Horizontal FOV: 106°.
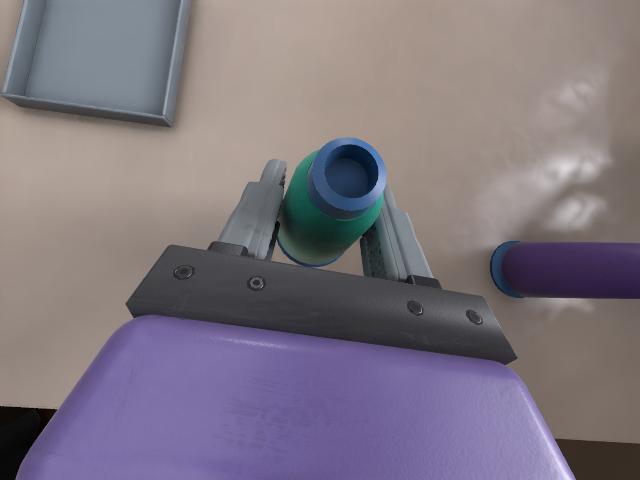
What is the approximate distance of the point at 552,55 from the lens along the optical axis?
30.3cm

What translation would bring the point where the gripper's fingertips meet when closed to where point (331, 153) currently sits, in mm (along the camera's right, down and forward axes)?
(0, 2, -72)

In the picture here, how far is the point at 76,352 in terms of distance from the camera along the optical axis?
204 millimetres

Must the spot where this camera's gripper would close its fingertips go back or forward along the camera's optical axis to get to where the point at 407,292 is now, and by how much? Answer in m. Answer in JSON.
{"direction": "back", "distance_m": 0.080}

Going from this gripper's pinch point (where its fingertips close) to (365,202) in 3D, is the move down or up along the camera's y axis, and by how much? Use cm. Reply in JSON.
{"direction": "down", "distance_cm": 1.8}

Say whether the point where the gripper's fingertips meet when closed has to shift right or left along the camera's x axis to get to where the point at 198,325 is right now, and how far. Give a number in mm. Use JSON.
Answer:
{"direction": "left", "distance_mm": 29}

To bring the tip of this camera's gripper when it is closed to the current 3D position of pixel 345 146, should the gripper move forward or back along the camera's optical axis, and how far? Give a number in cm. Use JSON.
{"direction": "back", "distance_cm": 7.1}

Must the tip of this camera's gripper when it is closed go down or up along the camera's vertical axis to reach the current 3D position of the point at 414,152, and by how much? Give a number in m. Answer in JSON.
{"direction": "up", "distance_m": 0.065}

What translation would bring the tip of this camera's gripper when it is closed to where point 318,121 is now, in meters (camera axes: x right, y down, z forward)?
(-0.005, -0.094, 0.104)

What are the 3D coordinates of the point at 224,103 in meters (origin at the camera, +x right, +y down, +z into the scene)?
(-0.096, -0.137, 0.243)

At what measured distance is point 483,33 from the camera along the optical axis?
0.962ft

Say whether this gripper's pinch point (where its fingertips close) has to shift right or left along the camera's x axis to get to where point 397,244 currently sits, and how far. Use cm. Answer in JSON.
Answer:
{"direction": "right", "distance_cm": 2.9}

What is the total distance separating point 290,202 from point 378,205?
35mm

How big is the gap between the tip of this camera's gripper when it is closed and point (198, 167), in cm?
15.2

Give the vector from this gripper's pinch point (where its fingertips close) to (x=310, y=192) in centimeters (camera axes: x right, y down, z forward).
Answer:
(-0.7, 1.4, -6.6)

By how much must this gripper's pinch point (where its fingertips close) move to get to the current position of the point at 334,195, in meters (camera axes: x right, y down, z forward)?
(0.001, 0.016, -0.074)

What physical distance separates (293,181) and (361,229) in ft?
0.108

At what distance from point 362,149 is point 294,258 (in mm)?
120

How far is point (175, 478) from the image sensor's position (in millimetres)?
35

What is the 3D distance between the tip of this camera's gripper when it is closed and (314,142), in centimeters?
12.3
